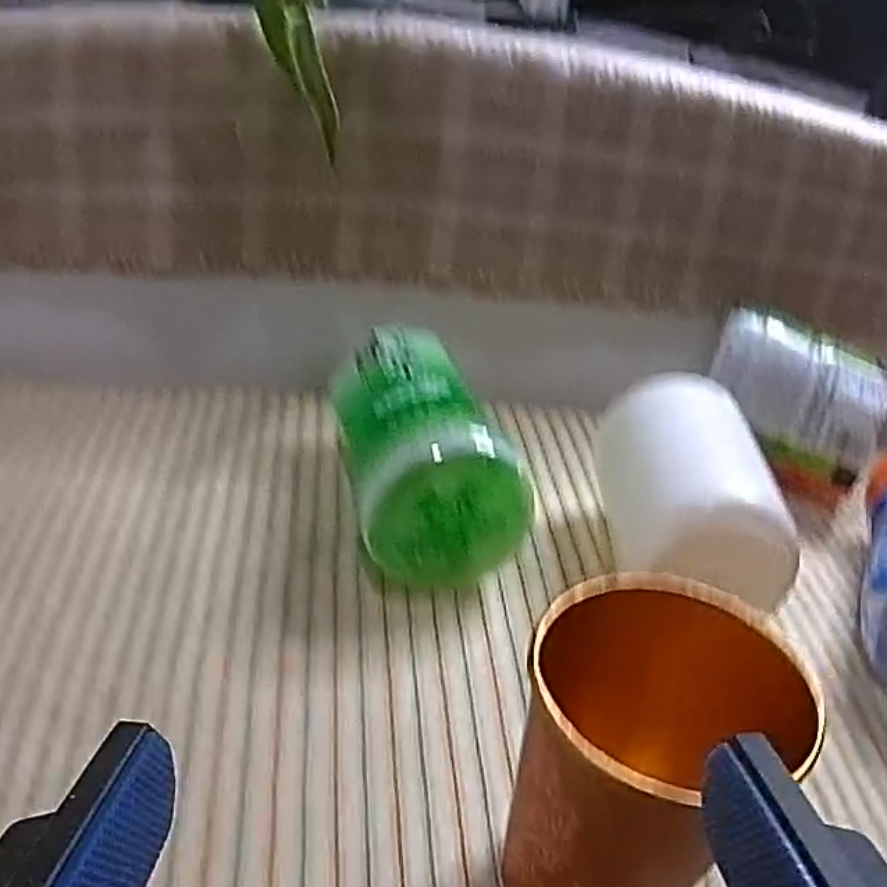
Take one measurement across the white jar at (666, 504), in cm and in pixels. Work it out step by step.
True size ≈ 6.8 cm
Edge pixels: (606, 518), (773, 481)
Size in the image = sqrt((773 - 606)^2 + (518 - 481)^2) = 171 px
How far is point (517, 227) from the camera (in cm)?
43.5
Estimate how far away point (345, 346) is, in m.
0.470
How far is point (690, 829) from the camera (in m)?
0.172
